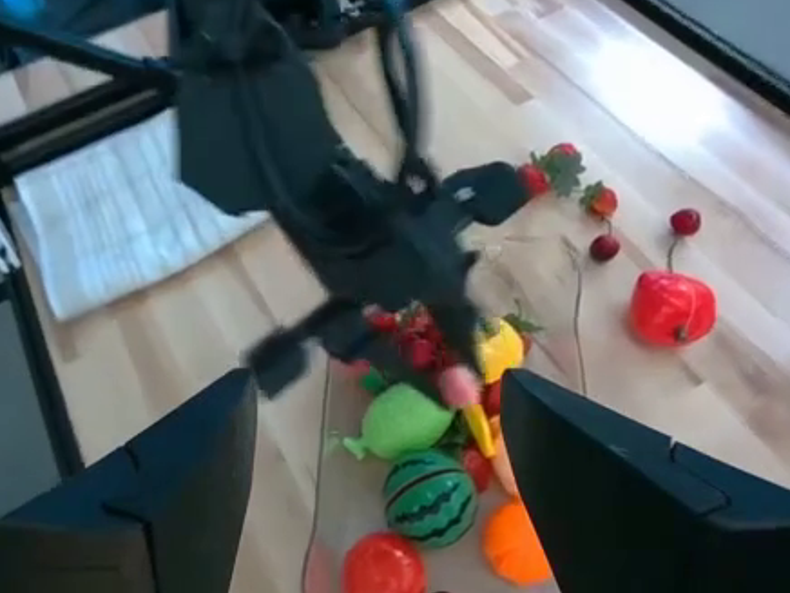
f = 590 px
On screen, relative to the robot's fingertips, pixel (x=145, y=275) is higher.
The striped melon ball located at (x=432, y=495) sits 284 mm from the gripper's fingertips.
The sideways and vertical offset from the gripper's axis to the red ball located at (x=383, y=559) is 17 mm to the right and 231 mm down.
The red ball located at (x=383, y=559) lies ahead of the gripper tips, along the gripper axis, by 191 mm.
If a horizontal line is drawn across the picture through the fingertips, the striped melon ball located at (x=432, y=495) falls below it.
